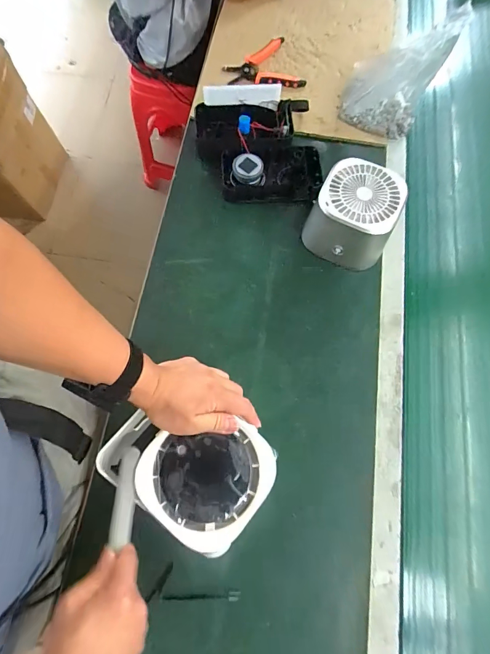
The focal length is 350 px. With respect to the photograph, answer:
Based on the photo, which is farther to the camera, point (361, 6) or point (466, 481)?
point (361, 6)

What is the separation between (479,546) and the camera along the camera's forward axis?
647 millimetres

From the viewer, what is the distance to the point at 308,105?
0.69m

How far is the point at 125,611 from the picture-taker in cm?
33.6

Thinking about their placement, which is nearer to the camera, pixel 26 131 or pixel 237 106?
pixel 237 106

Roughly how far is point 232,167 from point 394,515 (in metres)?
0.60

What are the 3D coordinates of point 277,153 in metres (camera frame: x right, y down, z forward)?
(0.058, -0.308, 0.627)

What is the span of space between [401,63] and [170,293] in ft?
1.78

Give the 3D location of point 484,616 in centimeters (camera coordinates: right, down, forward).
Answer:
(41.6, 50.4, 61.6)

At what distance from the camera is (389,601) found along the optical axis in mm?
462

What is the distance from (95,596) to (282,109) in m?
0.75

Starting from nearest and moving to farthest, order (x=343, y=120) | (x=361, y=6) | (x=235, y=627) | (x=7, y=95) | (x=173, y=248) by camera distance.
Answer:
(x=235, y=627), (x=173, y=248), (x=343, y=120), (x=361, y=6), (x=7, y=95)

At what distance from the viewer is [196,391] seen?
0.40m

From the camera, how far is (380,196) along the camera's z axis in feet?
1.76

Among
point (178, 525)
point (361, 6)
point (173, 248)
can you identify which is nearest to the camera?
point (178, 525)

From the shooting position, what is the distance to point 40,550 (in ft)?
1.26

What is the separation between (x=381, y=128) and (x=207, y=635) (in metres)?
0.87

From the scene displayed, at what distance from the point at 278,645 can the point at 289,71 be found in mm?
1010

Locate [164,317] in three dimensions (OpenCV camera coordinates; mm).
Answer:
(-133, -16, 581)

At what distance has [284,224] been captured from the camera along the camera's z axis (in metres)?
0.62

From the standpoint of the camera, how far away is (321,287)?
595 millimetres

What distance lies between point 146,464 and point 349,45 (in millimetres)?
912

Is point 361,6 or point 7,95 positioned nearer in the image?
point 361,6
